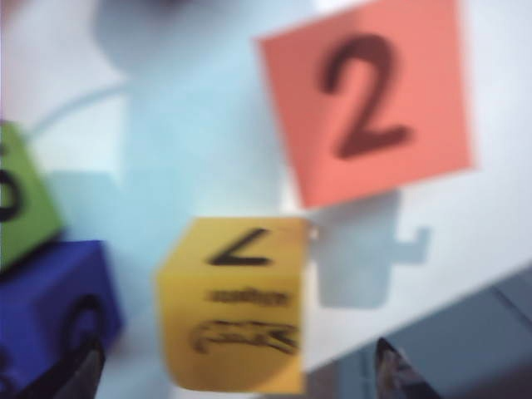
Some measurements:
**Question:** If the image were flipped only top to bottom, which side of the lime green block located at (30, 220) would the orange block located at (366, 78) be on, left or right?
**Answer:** Right

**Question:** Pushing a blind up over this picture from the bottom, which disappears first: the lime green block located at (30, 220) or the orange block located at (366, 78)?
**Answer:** The lime green block

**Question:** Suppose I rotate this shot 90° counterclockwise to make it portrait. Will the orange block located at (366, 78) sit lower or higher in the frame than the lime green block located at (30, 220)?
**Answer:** Higher

